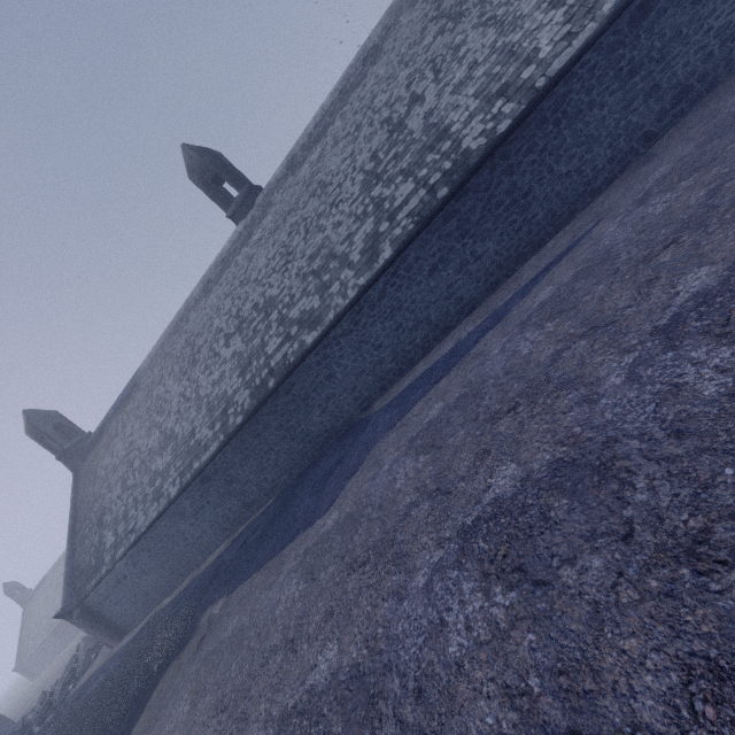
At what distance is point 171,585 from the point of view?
1708 centimetres

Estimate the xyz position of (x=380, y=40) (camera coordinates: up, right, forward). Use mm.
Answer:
(12322, 498, 13859)

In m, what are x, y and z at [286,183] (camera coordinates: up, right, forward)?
(7.99, -3.51, 15.94)

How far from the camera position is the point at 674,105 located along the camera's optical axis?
8641 millimetres

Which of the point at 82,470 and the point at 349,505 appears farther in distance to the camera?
the point at 82,470

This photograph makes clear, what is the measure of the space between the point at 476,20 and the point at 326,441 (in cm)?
1380

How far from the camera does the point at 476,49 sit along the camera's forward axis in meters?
10.4

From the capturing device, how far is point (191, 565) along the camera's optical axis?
1644 cm

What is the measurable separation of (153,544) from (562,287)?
18644 mm

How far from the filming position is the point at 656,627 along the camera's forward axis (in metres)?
2.41

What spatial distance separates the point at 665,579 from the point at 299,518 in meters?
8.77

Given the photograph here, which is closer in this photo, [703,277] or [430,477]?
[703,277]

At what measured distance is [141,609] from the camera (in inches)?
709

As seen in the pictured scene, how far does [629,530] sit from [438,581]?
2.16m

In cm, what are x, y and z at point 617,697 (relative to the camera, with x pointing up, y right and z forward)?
(-208, 157, 231)

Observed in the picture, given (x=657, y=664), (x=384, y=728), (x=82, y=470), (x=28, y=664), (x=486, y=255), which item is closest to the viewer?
(x=657, y=664)

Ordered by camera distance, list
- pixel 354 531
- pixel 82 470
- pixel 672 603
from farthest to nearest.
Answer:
pixel 82 470 → pixel 354 531 → pixel 672 603

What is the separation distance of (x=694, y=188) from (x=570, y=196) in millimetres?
3900

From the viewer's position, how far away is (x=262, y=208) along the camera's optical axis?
54.3 feet

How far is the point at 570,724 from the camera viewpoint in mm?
2402

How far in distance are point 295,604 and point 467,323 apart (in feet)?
26.1

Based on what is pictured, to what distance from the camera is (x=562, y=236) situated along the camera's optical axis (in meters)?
9.49

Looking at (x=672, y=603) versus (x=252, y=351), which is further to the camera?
(x=252, y=351)
